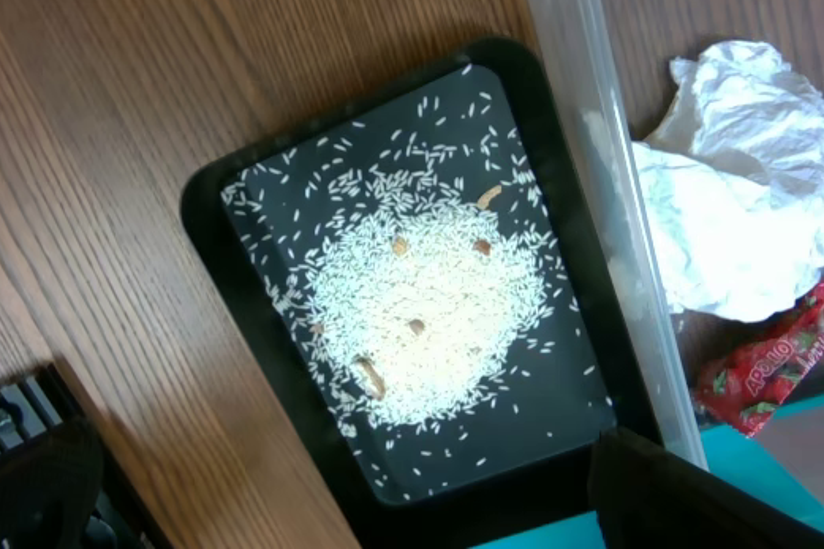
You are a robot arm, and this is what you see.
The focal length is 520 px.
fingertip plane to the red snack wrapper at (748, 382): 15 centimeters.
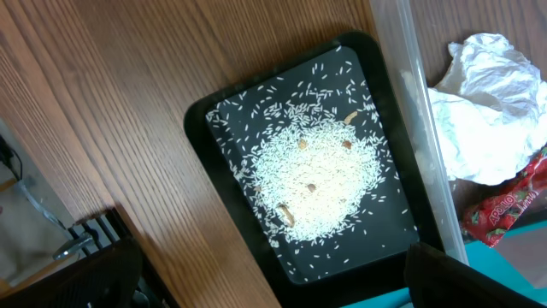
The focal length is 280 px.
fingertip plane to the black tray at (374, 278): 16 centimeters.
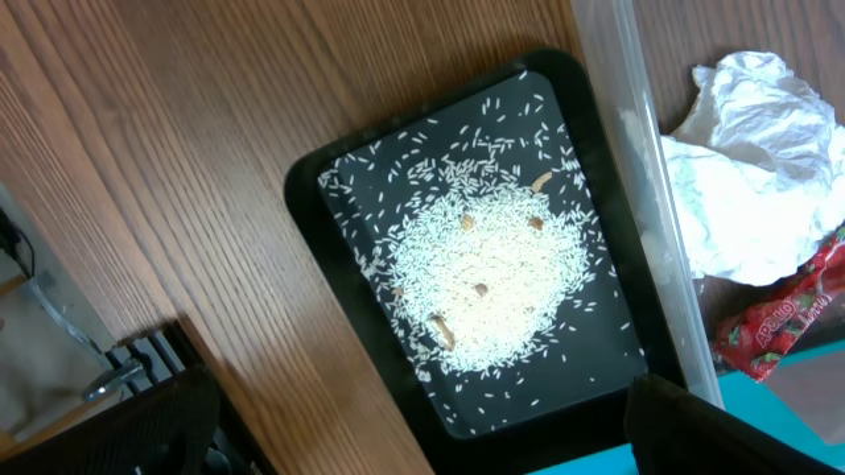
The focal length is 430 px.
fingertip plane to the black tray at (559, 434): 16 centimeters.
